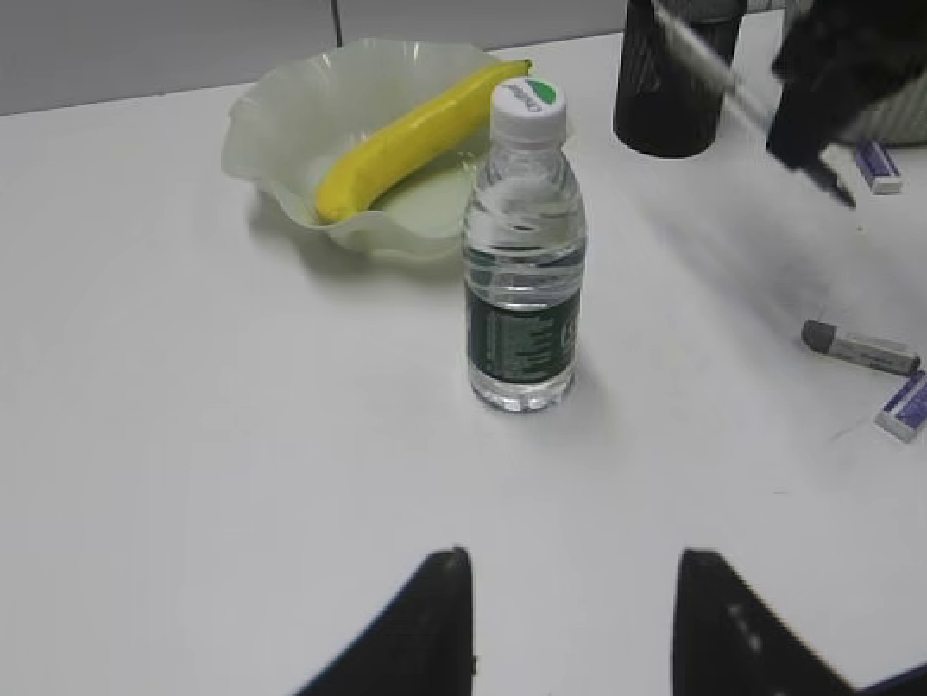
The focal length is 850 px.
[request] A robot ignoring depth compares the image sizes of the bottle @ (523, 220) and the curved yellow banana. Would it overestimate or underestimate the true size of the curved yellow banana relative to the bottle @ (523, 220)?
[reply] Underestimate.
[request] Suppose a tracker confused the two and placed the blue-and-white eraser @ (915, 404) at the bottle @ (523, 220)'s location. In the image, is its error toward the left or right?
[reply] Left.
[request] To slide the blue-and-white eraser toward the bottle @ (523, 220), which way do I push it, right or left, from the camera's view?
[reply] Left.
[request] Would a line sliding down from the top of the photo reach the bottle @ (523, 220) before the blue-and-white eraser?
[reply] Yes.
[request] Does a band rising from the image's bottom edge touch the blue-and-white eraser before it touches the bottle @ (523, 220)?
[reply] Yes.
